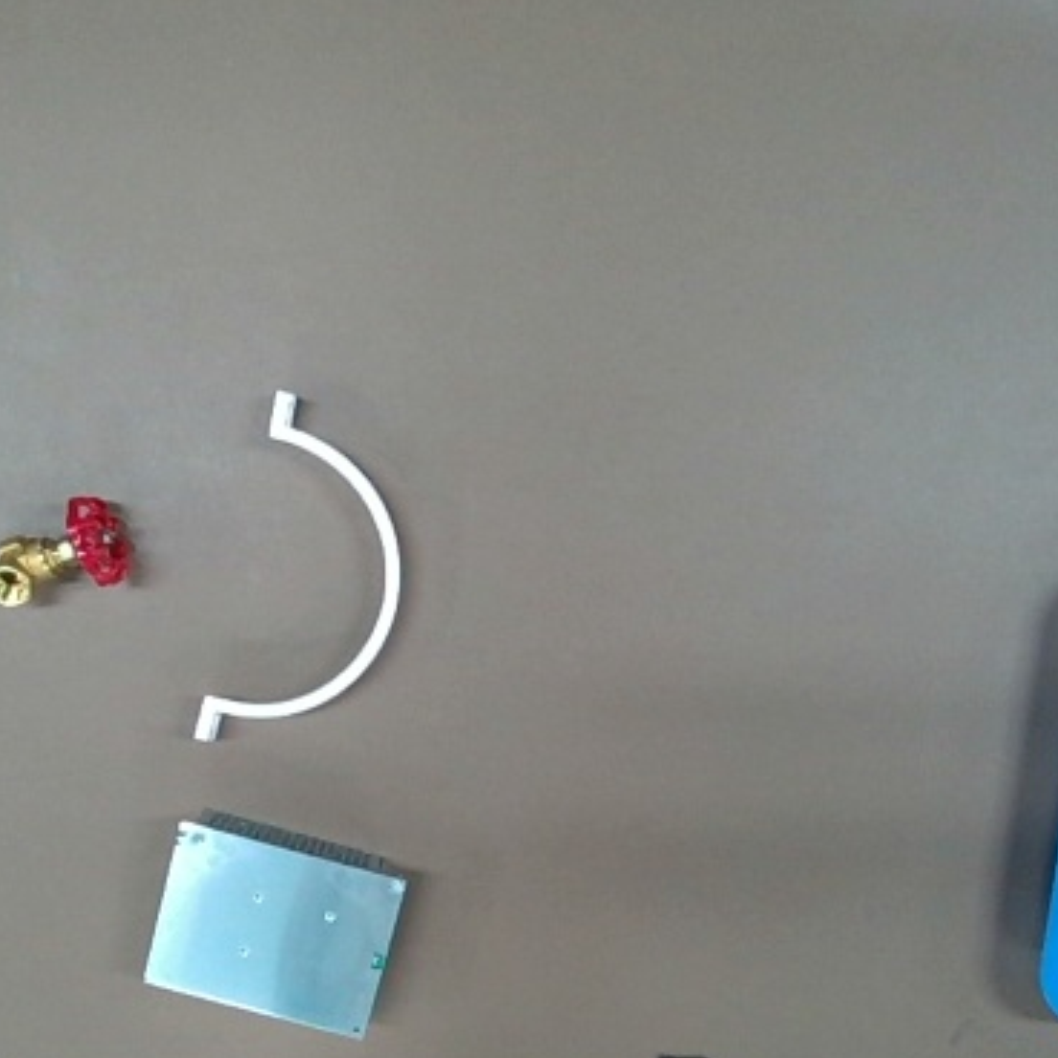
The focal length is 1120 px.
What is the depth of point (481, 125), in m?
0.599
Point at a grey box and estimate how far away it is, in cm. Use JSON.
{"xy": [280, 921], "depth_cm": 62.7}
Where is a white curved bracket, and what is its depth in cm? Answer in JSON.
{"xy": [286, 432], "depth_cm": 60.8}
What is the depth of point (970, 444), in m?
0.615
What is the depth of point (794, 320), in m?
0.608
